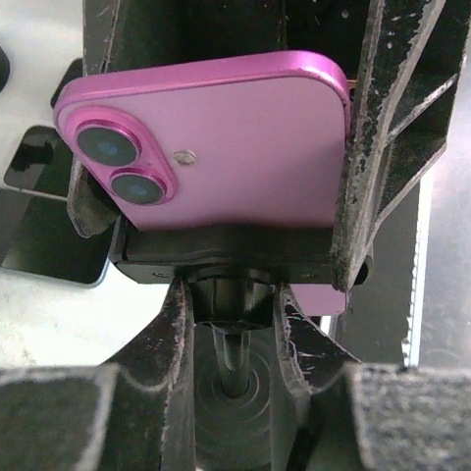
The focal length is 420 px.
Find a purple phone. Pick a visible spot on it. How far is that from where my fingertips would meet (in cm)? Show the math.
Where the fingertips would meet: at (240, 286), depth ≈ 14.9 cm
Purple phone: at (208, 137), depth ≈ 9.8 cm
Forward = object depth - fingertip depth = 9.8 - 14.9 = -5.1 cm
Right of the fingertips ≈ -0.7 cm
Down from the fingertips ≈ -4.1 cm
Total distance = √(forward² + right² + down²) = √((-5.1)² + (-0.7)² + (-4.1)²) = 6.6 cm
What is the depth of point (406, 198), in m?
0.39
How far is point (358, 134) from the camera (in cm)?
9.5
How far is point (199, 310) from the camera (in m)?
0.12
